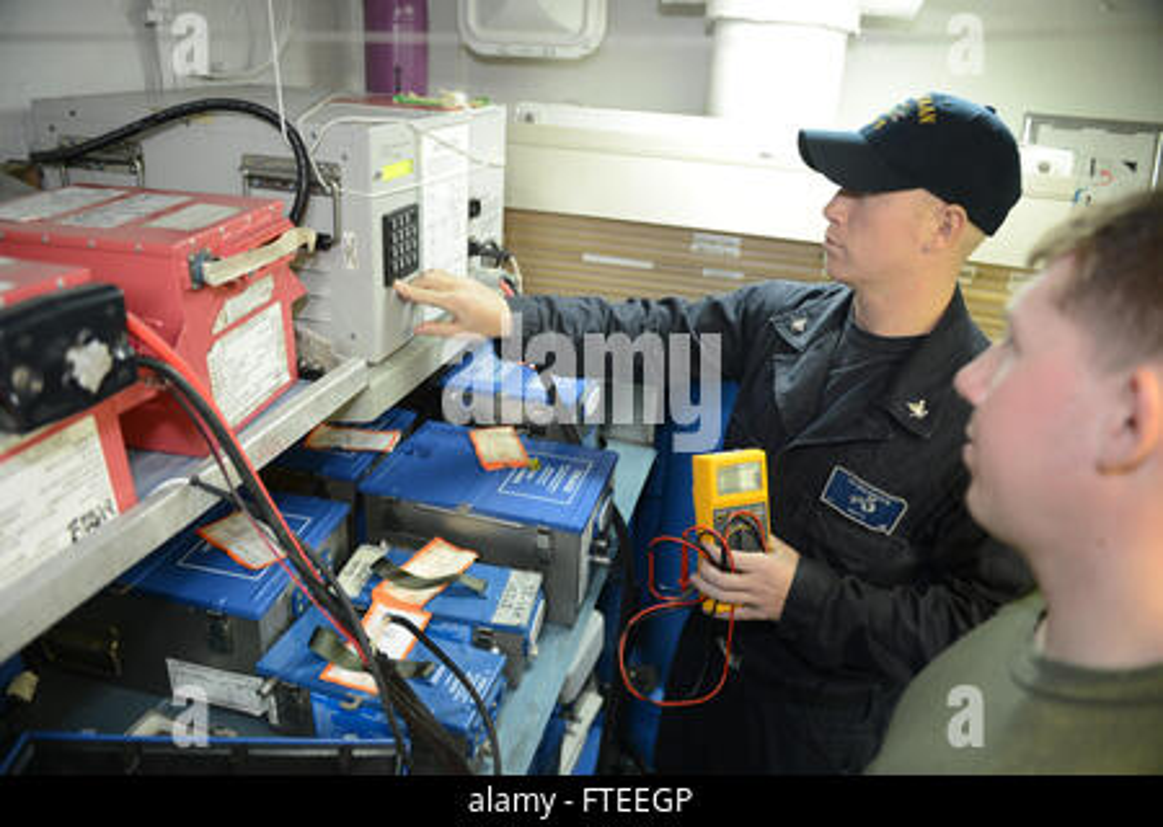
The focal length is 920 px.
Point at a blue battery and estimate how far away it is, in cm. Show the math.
Position in the image: (202, 611)
Edge pixels: (65, 662), (345, 533)
Size in pixels = sqrt((345 - 65)**2 + (662 - 533)**2) = 308 px
Real size ~ 34.3 cm
Distance = focal length * real size / size in pixels = 920 * 34.3 / 308 = 102.5 cm
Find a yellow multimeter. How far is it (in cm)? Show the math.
Position in the image: (732, 502)
Edge pixels: (724, 613), (732, 450)
Size in pixels = sqrt((732 - 724)**2 + (613 - 450)**2) = 163 px
Real size ~ 20.8 cm
Distance = focal length * real size / size in pixels = 920 * 20.8 / 163 = 117.4 cm
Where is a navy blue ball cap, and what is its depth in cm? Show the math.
Position in the image: (926, 156)
Edge pixels: (799, 140), (1019, 166)
Size in pixels = sqrt((1019 - 799)**2 + (166 - 140)**2) = 222 px
Real size ~ 26.6 cm
Distance = focal length * real size / size in pixels = 920 * 26.6 / 222 = 110.2 cm
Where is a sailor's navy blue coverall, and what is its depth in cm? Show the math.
Position in the image: (836, 525)
Edge pixels: (799, 282), (846, 768)
Size in pixels = sqrt((846 - 799)**2 + (768 - 282)**2) = 488 px
Real size ~ 63.1 cm
Distance = focal length * real size / size in pixels = 920 * 63.1 / 488 = 119.0 cm
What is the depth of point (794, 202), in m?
1.569
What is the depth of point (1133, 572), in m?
0.677
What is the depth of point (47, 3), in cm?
119.4
